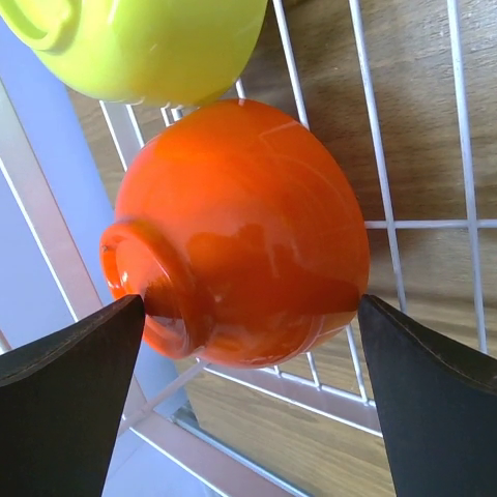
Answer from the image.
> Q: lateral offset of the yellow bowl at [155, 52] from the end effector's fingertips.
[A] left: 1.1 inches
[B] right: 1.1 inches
[A]
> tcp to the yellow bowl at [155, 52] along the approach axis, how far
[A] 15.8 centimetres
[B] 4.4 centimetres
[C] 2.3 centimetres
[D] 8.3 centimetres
[B]
